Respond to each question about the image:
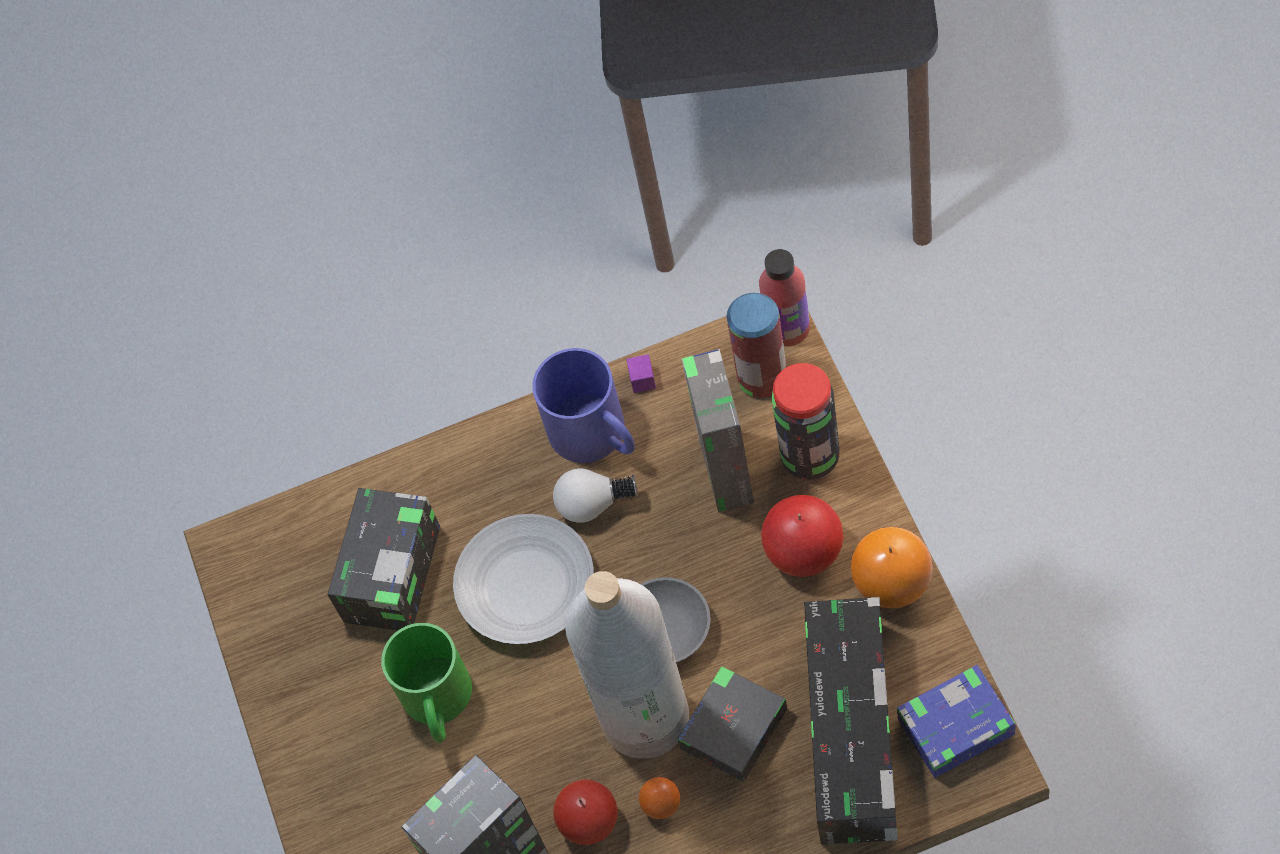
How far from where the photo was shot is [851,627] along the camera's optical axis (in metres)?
2.22

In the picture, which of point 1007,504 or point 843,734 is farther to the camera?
point 1007,504

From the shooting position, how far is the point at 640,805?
220.8cm

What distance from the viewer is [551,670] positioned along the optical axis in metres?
2.31

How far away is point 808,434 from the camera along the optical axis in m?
2.28

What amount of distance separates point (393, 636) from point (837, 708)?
0.44 metres

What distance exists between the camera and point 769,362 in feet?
7.76

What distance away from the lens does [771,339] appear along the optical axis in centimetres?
233.1

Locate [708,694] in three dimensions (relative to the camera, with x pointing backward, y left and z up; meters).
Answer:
(-2.249, -0.067, -0.261)

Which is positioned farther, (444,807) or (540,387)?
(540,387)

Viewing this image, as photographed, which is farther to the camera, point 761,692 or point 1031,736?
point 1031,736

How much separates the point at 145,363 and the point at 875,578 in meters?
1.56

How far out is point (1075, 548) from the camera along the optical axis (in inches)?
122.68

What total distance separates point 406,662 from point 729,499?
36.6 cm

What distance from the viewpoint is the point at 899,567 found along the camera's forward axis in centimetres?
224.0

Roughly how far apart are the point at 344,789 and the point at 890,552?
0.59 meters

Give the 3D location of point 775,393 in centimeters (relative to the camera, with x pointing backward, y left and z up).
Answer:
(-226.3, -13.3, 3.3)
